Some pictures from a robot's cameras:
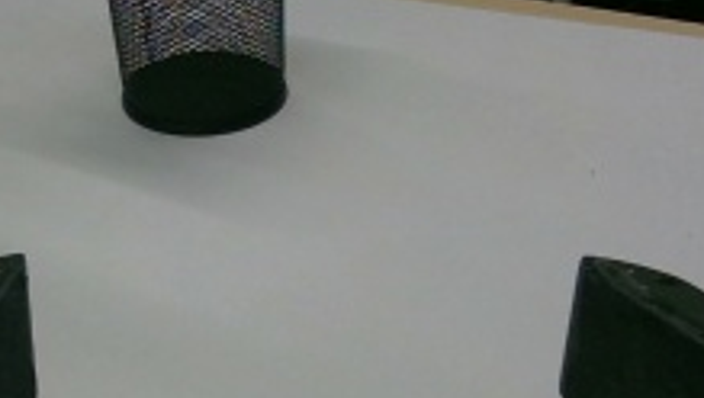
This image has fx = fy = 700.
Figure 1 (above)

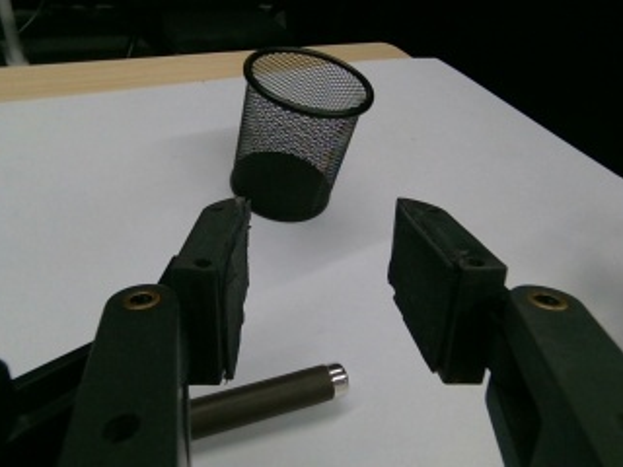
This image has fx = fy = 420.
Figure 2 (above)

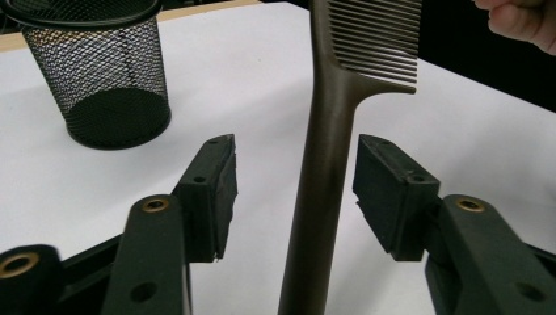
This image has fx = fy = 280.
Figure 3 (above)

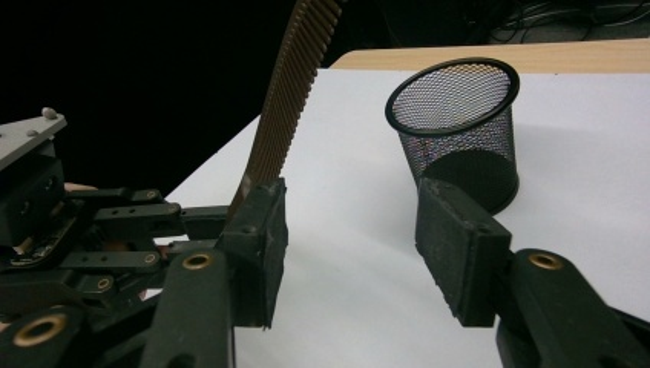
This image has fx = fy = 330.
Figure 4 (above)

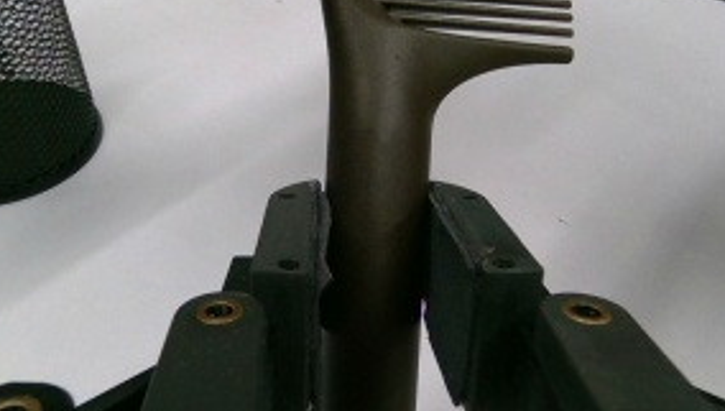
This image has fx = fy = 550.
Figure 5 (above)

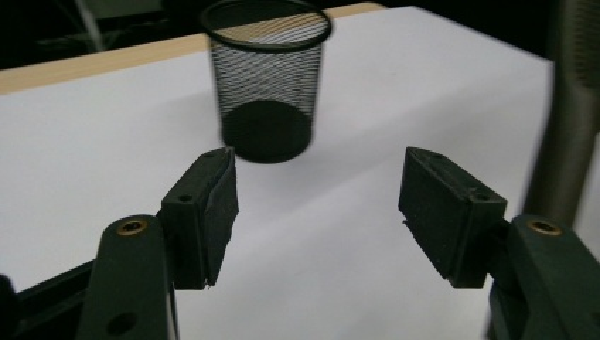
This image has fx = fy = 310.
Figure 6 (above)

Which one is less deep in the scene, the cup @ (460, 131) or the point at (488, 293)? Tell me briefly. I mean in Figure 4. The point at (488, 293) is nearer the lens.
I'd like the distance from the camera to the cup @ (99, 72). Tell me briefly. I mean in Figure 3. The cup @ (99, 72) sits about 182 mm away.
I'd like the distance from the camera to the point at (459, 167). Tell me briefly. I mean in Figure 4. The depth is 231 mm.
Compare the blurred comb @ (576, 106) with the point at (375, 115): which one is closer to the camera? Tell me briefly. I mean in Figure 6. The blurred comb @ (576, 106) sits closer.
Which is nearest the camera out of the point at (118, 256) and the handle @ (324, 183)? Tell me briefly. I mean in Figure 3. The point at (118, 256) is closer to the camera.
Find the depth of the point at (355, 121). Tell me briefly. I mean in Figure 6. Roughly 298 mm from the viewpoint.
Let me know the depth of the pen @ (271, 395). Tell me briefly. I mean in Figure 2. Maybe 211 mm.
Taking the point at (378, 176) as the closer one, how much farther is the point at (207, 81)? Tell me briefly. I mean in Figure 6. My estimate is 83 mm.
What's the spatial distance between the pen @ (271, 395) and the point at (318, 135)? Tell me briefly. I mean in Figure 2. It comes to 160 mm.
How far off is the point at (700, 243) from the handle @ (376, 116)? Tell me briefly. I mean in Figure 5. The distance is about 200 mm.
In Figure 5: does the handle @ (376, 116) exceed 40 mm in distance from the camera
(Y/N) Y
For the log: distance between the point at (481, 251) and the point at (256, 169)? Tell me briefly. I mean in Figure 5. It comes to 174 mm.
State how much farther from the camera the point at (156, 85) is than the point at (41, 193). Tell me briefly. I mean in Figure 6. The gap is 106 mm.
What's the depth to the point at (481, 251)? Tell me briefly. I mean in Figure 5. I'd say 81 mm.
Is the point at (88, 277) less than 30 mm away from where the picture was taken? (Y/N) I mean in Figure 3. N
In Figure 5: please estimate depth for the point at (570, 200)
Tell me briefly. 245 mm from the camera.
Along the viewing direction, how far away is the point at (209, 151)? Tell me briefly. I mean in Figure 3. The point at (209, 151) sits about 95 mm away.
